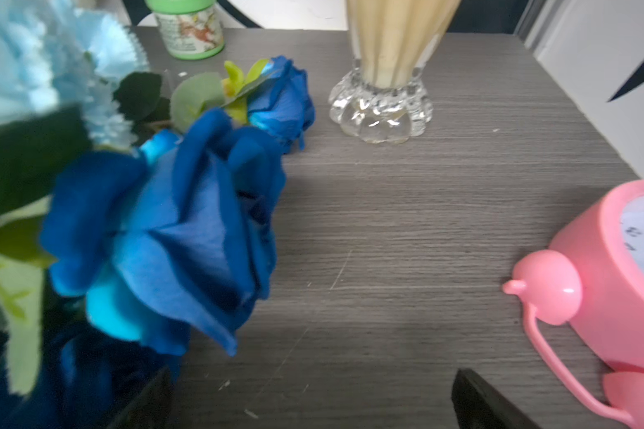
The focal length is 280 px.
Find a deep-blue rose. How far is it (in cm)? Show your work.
Location: (156, 235)
Endpoints: (137, 340), (183, 136)
Size in pixels = sqrt((183 - 137)**2 + (340 - 136)**2) = 209 px
Real size ~ 5.8 cm
Distance = focal length * real size / size in pixels = 280 * 5.8 / 209 = 7.8 cm
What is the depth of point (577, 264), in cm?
13.9
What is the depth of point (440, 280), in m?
0.163
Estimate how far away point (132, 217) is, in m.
0.075
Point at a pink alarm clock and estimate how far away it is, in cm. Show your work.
Location: (633, 274)
Endpoints: (619, 186), (619, 421)
Size in pixels = 421 - 186 = 235 px
Real size ~ 11.0 cm
Distance = focal length * real size / size in pixels = 280 * 11.0 / 235 = 13.1 cm
